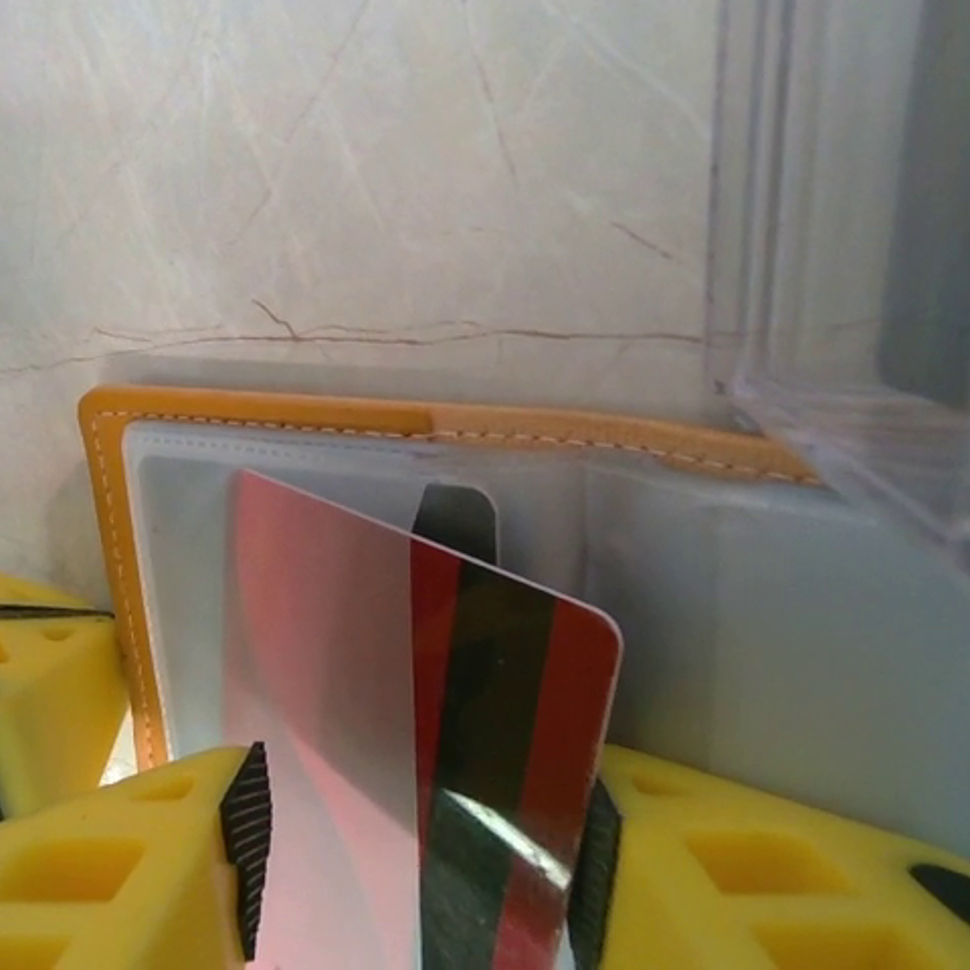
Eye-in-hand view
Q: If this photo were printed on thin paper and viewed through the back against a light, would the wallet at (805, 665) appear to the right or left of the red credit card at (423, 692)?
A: left
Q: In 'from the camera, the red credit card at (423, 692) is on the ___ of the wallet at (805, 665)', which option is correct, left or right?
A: left
